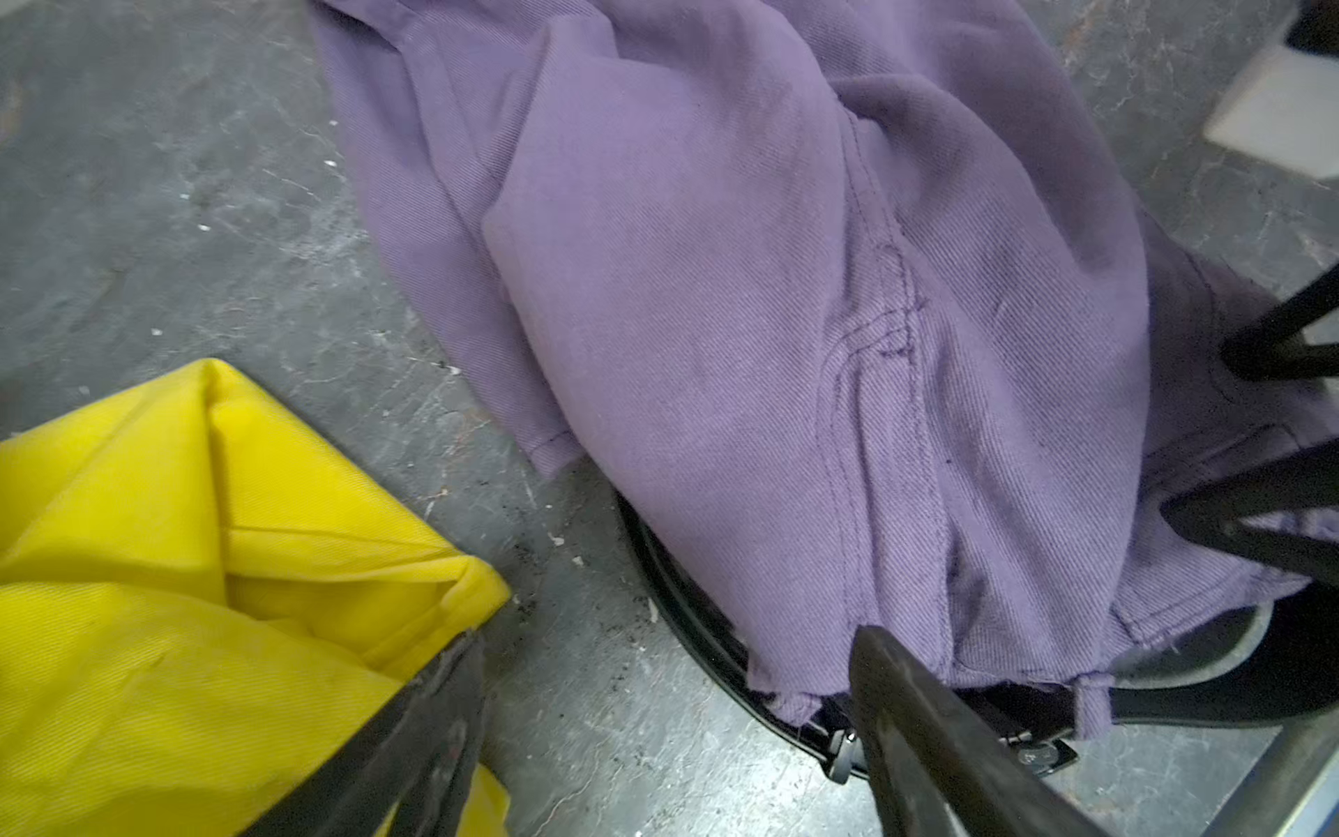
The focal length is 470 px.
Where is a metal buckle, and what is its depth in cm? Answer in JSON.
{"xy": [845, 754], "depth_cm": 16.4}
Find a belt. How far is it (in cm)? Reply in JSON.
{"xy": [681, 617], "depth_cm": 18.7}
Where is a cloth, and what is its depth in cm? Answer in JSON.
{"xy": [724, 290], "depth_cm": 16.0}
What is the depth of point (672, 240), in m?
0.168
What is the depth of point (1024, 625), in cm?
14.7
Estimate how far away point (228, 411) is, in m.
0.217
